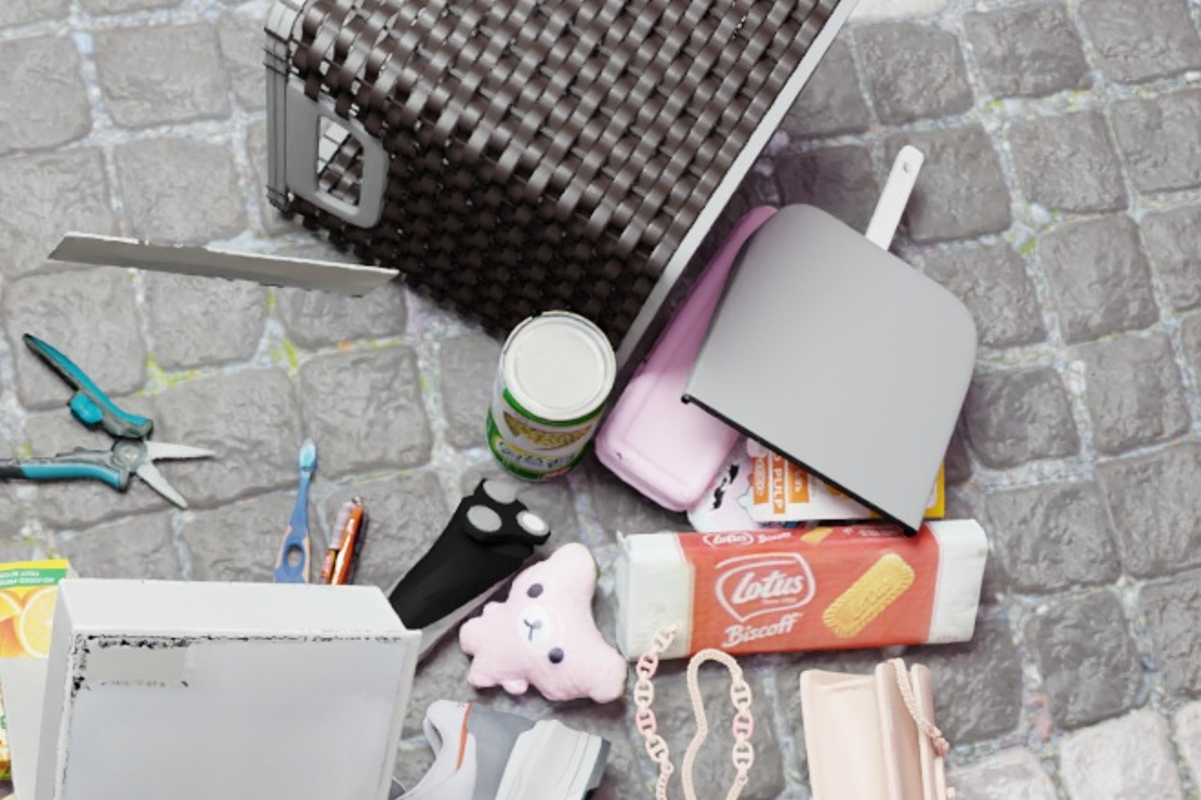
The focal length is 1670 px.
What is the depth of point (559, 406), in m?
0.97
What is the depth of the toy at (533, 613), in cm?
100.9
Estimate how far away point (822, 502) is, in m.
1.01
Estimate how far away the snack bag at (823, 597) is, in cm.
102.1
